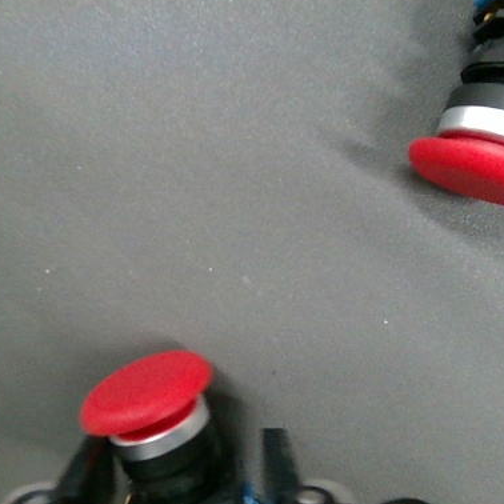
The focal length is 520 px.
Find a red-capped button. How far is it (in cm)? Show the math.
Pixel: (151, 406)
Endpoints: (80, 421), (211, 372)
Span in the image = sqrt((211 - 80)**2 + (421 - 372)**2) = 140 px
Real span ~ 3.9 cm
Distance = focal length * real span / span in the image = 520 * 3.9 / 140 = 14.5 cm
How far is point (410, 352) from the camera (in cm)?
16.2
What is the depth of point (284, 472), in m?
0.132
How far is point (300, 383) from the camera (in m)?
0.166
